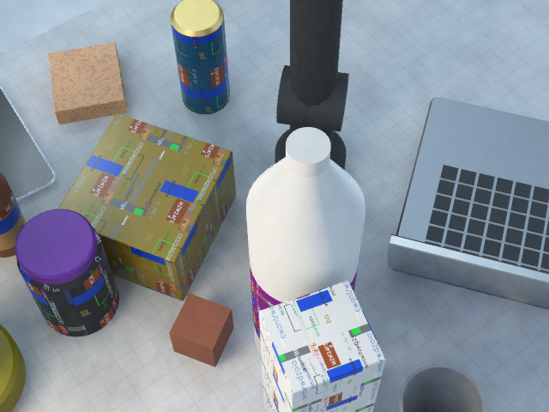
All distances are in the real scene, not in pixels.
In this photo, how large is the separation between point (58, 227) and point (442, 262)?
1.074 feet

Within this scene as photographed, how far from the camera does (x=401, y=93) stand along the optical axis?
3.353ft

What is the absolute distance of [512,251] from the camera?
0.902 metres

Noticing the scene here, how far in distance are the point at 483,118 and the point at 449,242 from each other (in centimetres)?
16.2

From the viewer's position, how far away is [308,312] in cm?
66.3

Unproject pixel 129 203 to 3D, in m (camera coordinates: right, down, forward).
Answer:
(-0.135, -0.002, 0.853)

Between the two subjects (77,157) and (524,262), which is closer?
(524,262)

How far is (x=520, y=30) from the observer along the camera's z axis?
1.069m

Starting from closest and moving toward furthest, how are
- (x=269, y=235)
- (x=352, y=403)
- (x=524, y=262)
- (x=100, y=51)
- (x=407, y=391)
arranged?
(x=269, y=235) < (x=352, y=403) < (x=407, y=391) < (x=524, y=262) < (x=100, y=51)

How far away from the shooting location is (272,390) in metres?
0.740

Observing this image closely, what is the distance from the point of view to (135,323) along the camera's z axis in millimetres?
880

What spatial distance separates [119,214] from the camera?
848 millimetres

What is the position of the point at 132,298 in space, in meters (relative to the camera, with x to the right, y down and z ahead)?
(-0.138, 0.090, 0.894)

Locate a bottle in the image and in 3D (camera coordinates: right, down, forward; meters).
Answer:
(302, 224), at (0.019, 0.013, 0.636)

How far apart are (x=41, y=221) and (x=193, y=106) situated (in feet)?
0.855

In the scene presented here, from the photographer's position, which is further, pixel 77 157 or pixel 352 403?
pixel 77 157

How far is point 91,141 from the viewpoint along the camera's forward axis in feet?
3.254

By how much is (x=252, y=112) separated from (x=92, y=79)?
0.180m
